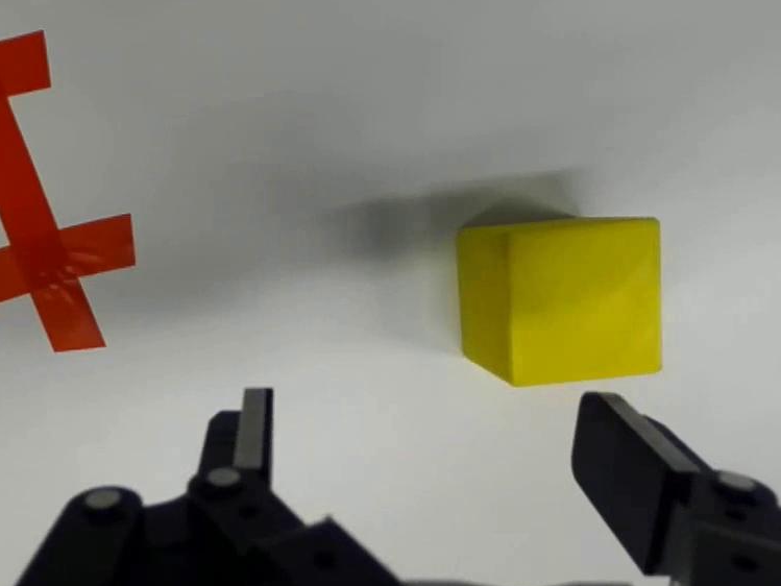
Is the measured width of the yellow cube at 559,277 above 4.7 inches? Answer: no
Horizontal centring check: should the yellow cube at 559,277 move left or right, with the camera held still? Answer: left
